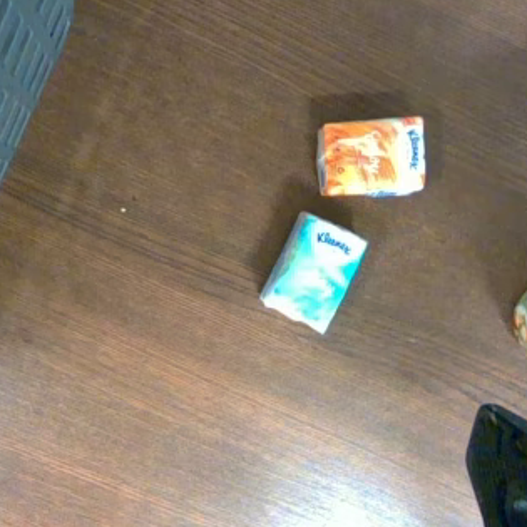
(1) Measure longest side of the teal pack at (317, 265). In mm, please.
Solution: 74 millimeters
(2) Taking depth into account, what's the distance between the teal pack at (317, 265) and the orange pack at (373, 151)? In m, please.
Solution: 0.093 meters
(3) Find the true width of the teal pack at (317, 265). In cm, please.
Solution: 5.2 centimeters
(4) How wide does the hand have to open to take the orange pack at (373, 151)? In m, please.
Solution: 0.076 meters
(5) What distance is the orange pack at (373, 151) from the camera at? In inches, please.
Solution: 15.6 inches
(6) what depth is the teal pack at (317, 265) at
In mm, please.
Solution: 392 millimeters
